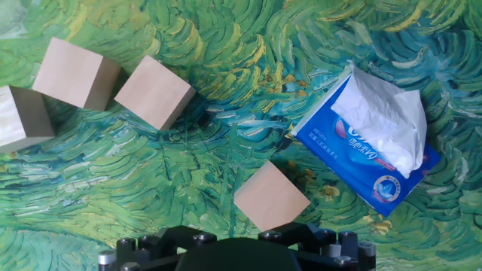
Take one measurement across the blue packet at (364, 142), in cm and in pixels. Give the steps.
Actual span ~ 14.2 cm
Edges: (319, 101), (413, 187)
Apparent span = sqrt((413 - 319)**2 + (187 - 101)**2) = 127 px
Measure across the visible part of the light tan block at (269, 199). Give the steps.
Actual span ~ 5.9 cm
Edges: (250, 219), (289, 180)
Apparent span = sqrt((289 - 250)**2 + (219 - 180)**2) = 55 px
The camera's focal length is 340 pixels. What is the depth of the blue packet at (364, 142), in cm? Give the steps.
Distance from the camera = focal length * actual span / apparent span = 340 * 14.2 / 127 = 38.0 cm
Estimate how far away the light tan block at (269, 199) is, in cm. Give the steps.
Distance from the camera = focal length * actual span / apparent span = 340 * 5.9 / 55 = 36.5 cm
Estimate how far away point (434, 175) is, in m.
0.430
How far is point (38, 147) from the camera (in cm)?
42.1
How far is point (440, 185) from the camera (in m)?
0.430
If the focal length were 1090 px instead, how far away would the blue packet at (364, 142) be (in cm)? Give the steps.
Distance from the camera = focal length * actual span / apparent span = 1090 * 14.2 / 127 = 121.9 cm
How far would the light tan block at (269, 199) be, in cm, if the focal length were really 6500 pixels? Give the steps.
Distance from the camera = focal length * actual span / apparent span = 6500 * 5.9 / 55 = 697.3 cm
